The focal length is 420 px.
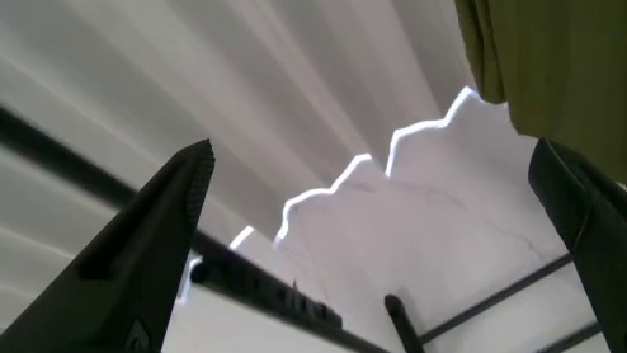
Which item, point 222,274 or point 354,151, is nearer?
point 222,274

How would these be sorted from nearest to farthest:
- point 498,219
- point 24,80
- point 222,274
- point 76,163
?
1. point 76,163
2. point 222,274
3. point 24,80
4. point 498,219

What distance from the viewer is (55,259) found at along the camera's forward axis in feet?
3.825

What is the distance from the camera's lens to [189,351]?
1276 mm

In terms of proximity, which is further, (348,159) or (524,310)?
(348,159)

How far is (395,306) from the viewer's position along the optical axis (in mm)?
1011

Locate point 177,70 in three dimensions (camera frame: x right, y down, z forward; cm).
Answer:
(-29.5, -23.2, 90.3)

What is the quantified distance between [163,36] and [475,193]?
2.804 ft

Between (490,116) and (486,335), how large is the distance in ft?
2.059

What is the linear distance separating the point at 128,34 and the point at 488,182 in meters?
0.930

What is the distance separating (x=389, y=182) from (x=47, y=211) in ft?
3.009

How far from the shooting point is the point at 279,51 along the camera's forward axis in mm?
949

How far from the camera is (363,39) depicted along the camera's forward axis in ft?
3.245

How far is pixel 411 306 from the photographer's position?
101.5 centimetres

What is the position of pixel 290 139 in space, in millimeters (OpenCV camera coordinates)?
(-61, -106, 1160)

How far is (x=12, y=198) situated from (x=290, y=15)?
30.25 inches

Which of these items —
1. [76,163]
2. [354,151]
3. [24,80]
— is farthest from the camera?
[354,151]

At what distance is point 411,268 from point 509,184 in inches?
13.47

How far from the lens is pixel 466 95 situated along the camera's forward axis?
124.0 centimetres

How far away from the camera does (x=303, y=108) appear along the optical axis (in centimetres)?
109.9

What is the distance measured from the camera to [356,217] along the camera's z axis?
4.066ft

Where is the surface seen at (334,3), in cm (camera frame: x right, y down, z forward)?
(5.0, -38.8, 89.9)

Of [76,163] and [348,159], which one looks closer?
[76,163]
